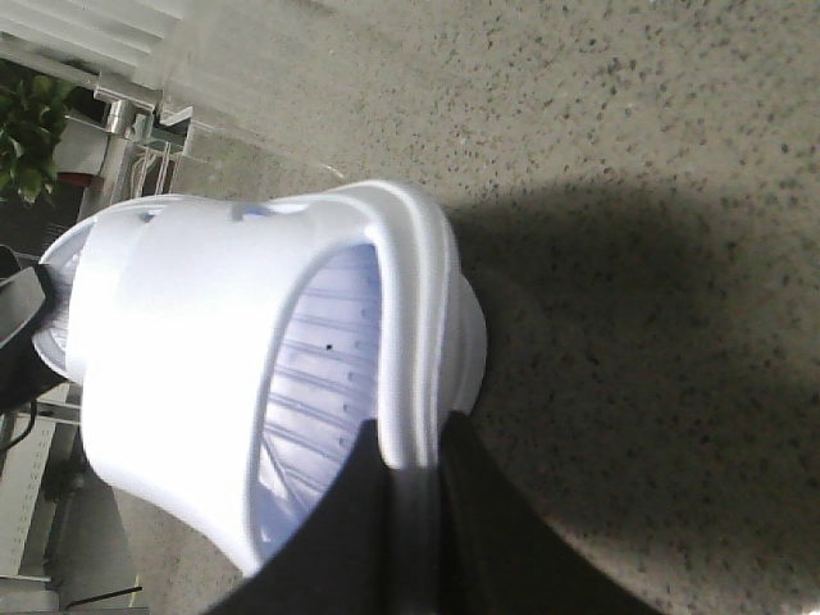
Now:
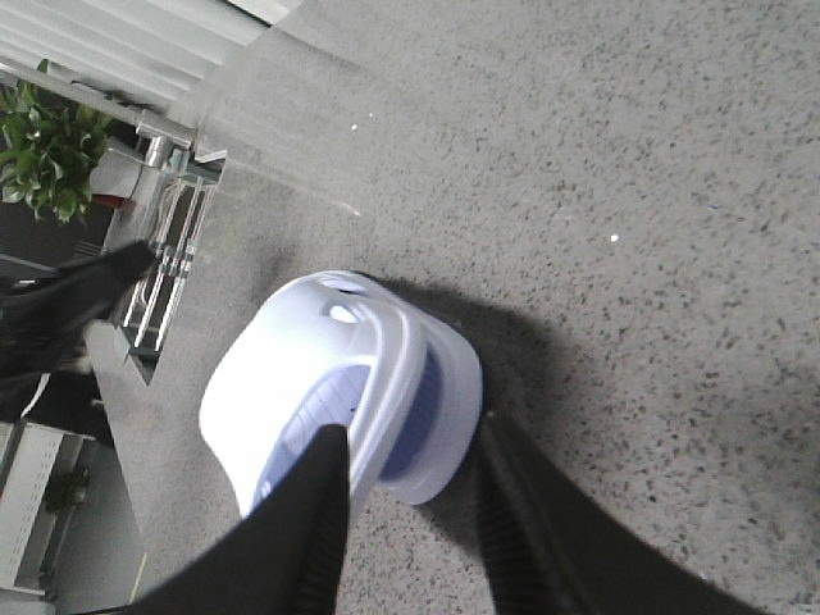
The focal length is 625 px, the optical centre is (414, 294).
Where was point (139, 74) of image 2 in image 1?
[96, 38]
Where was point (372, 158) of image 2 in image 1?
[352, 96]
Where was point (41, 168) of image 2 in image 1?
[2, 148]
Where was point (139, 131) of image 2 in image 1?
[97, 95]
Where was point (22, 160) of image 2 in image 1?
out of view
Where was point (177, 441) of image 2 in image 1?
hidden
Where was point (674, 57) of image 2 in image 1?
out of view
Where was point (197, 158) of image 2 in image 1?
[162, 121]
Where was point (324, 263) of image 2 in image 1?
hidden
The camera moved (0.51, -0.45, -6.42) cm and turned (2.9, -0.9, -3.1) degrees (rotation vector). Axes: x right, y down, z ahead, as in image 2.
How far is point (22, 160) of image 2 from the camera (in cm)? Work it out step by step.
Match in image 1: out of view, so can't triangulate
Depth by eye ≈ 147.5 cm
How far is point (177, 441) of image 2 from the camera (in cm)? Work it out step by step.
Match in image 1: hidden, so can't triangulate
Depth by eye ≈ 65.9 cm
